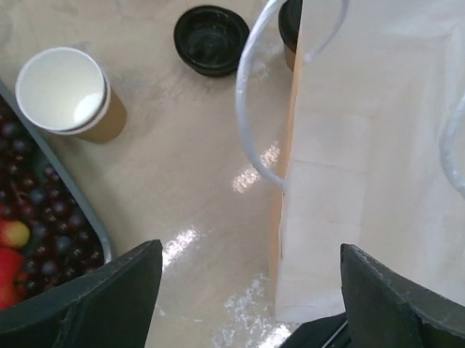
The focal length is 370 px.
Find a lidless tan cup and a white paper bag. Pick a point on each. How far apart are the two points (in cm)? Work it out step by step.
Lidless tan cup: at (67, 95), depth ≈ 37.7 cm
White paper bag: at (364, 154), depth ≈ 45.5 cm
Difference across the image ≈ 33.3 cm
Depth difference = 45.5 - 37.7 = 7.8 cm
Straight-line distance = √(difference across the image² + depth difference²) = √(33.3² + 7.8²) = 34.2 cm
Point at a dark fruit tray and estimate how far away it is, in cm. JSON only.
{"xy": [14, 164], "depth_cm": 41.9}
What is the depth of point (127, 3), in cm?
49.0
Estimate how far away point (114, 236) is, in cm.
45.0
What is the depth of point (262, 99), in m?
0.47
